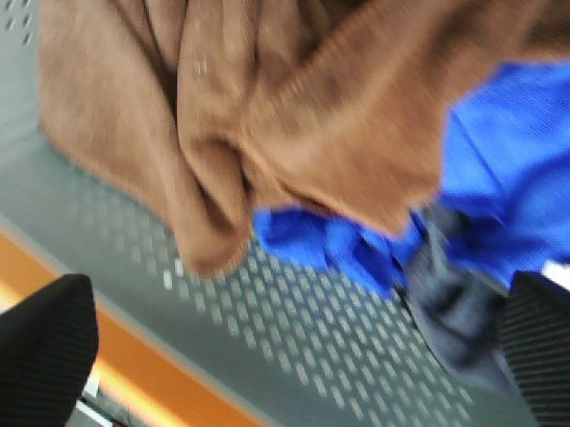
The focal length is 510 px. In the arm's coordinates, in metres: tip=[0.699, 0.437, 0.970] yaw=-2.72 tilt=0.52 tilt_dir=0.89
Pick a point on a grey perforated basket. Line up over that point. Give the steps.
Grey perforated basket: pixel (313, 323)
Going straight down, the gripper lands at: (433, 106)
Offset right in the image ~ -0.039 m
Offset up in the image ~ -0.134 m
Image right, in the arm's axes = (cos(yaw), sin(yaw)) = (cos(-2.72), sin(-2.72)) = (-0.912, -0.409)
Image up, in the arm's axes = (-sin(yaw), cos(yaw)) = (0.409, -0.912)
Move = offset right * image right + offset up * image up = -0.039 * (-0.912, -0.409) + (-0.134) * (0.409, -0.912) = (-0.019, 0.138) m
Target = tip + move = (0.699, 0.437) + (-0.019, 0.138) = (0.680, 0.575) m
Distance to move = sqrt((-0.019)**2 + 0.138**2) = 0.139 m
Lined up before the move (within 0.02 m)? 0.139 >= 0.02, so no
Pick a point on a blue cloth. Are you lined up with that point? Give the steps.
Blue cloth: pixel (552, 176)
Going straight down, the gripper lands at: (433, 106)
Offset right in the image ~ 0.053 m
Offset up in the image ~ -0.035 m
Image right, in the arm's axes = (cos(yaw), sin(yaw)) = (cos(-2.72), sin(-2.72)) = (-0.912, -0.409)
Image up, in the arm's axes = (-sin(yaw), cos(yaw)) = (0.409, -0.912)
Move = offset right * image right + offset up * image up = 0.053 * (-0.912, -0.409) + (-0.035) * (0.409, -0.912) = (-0.063, 0.010) m
Target = tip + move = (0.699, 0.437) + (-0.063, 0.010) = (0.636, 0.447) m
Distance to move = sqrt((-0.063)**2 + 0.010**2) = 0.064 m
Lined up (within 0.02 m)? 0.064 >= 0.02, so no
